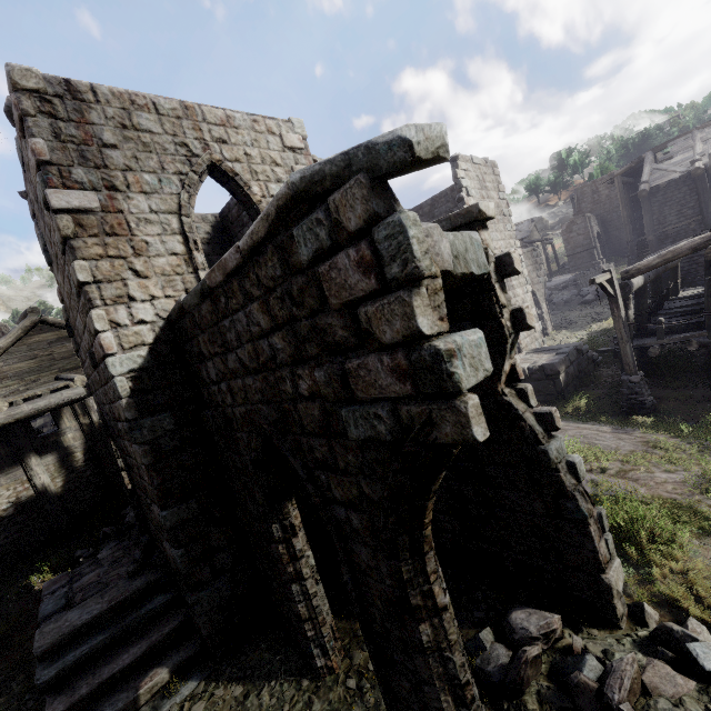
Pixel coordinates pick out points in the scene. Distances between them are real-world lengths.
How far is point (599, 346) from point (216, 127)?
19.8 metres

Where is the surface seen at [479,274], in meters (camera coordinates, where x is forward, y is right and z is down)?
(3.71, 1.29, -0.84)

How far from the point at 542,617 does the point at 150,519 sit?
796 cm

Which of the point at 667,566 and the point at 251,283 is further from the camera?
the point at 667,566

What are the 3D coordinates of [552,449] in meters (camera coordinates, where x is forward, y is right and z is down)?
(5.36, 2.97, 1.42)

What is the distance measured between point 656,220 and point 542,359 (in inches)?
640

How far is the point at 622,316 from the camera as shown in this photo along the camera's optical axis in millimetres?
11508

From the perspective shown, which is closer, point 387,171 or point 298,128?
point 387,171

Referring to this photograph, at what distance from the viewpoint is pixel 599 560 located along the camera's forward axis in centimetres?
527

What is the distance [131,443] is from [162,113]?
22.1 ft

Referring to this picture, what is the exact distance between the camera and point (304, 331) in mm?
3568

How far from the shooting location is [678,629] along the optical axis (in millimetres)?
4637

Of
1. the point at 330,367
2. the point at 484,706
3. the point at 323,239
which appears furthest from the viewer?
the point at 484,706

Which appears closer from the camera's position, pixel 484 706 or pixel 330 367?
pixel 330 367

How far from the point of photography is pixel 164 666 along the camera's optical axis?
6535mm

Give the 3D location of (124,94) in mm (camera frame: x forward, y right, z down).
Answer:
(6938, -4499, -5084)

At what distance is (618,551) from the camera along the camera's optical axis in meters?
6.61

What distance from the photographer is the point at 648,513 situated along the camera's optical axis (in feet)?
22.6

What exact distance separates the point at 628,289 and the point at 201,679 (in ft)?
51.2

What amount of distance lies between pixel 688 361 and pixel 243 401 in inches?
663

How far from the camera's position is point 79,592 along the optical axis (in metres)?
8.24

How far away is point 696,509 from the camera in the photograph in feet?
23.3

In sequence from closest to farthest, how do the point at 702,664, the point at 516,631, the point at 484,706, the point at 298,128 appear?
the point at 702,664 < the point at 484,706 < the point at 516,631 < the point at 298,128
